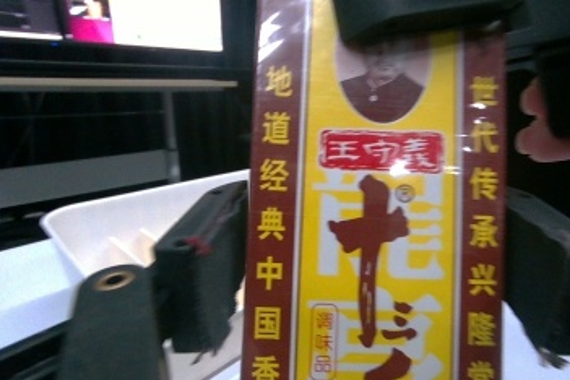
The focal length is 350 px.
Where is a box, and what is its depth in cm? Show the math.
Pixel: (377, 208)
Edges: (252, 193), (502, 199)
Size in pixels = √((502 - 252)² + (199 - 193)²) = 250 px
Real size ≈ 5.5 cm
Depth = focal length · real size / size in pixels = 350 · 5.5 / 250 = 7.7 cm
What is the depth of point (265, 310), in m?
0.077
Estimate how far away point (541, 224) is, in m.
0.071
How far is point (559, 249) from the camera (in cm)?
6.5
